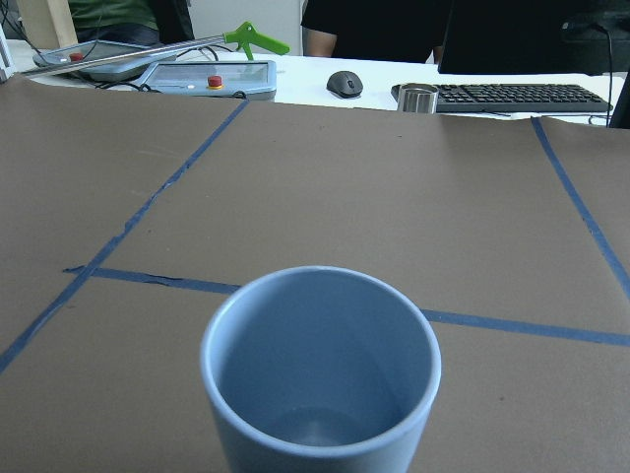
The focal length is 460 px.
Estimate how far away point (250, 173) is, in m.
0.474
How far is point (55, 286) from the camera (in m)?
0.324
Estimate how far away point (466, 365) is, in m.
0.274
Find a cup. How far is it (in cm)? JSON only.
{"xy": [322, 362], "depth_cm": 19.6}
